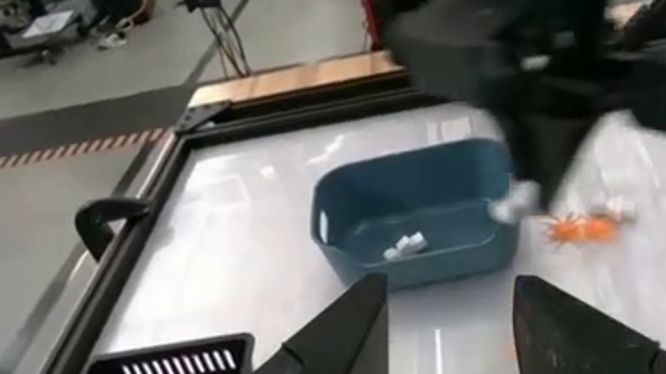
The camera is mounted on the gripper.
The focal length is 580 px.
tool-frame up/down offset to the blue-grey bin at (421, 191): Down by 10 centimetres.
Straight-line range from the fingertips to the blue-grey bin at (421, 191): 38 centimetres.
